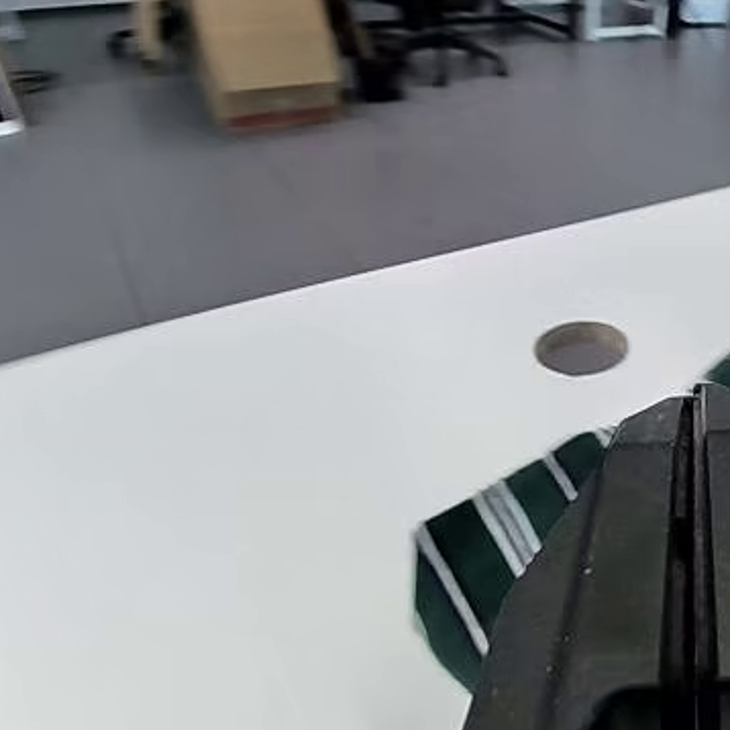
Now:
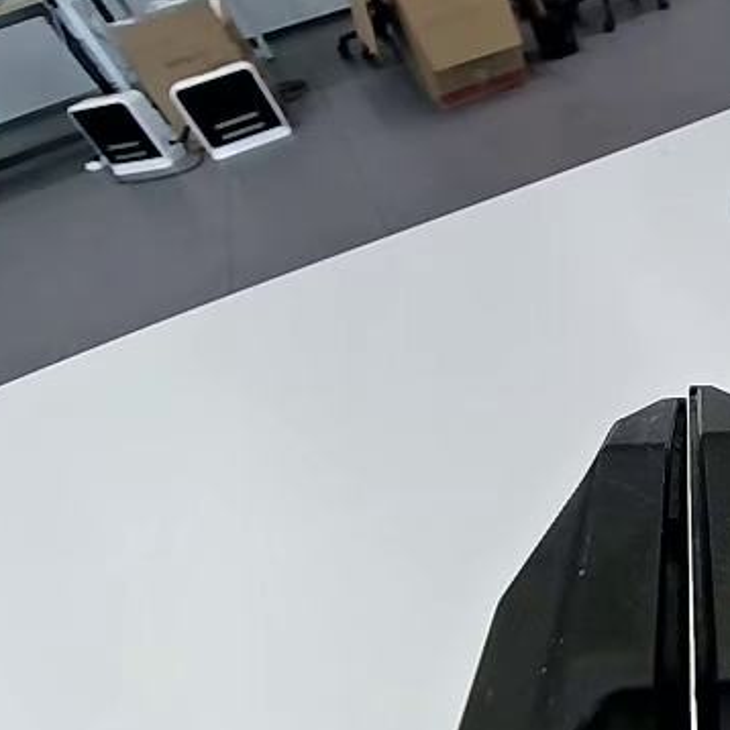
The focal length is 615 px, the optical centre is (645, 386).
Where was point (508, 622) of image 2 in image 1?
on the gripper
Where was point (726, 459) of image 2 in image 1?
on the gripper
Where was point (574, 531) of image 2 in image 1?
on the gripper
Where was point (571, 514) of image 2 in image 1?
on the gripper
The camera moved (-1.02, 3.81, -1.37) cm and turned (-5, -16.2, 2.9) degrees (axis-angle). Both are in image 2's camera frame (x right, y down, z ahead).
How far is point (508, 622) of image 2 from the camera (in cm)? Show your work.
In image 1: it moves with the camera, so can't triangulate
Depth by eye ≈ 6.0 cm
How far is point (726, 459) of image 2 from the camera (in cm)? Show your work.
In image 1: it moves with the camera, so can't triangulate
Depth by eye ≈ 7.3 cm
